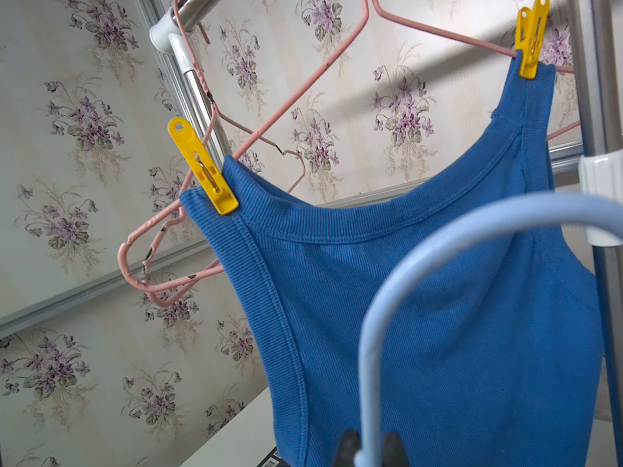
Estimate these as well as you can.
Question: what is distance of pixel (61, 86) to the camera
(in inches)
Answer: About 30.4 inches.

Question: Taking 7.5 inches as the threshold, is pixel (497, 33) beyond it from the camera? Answer yes or no.
Answer: Yes.

Question: Measure the straight-line distance from pixel (140, 448) to pixel (376, 212). (in inches)
Answer: About 32.0 inches.

Question: How far are pixel (61, 86) and pixel (285, 168) from each other? (in inches)
Answer: About 17.3 inches.

Question: Any idea how far pixel (339, 373) is from pixel (155, 90)? (in inches)
Answer: About 33.3 inches.

Question: How far back from the lens is pixel (140, 448)? (in inches)
Answer: About 30.7 inches.

Question: i need the depth for pixel (339, 373)
(in inches)
Answer: About 9.2 inches.

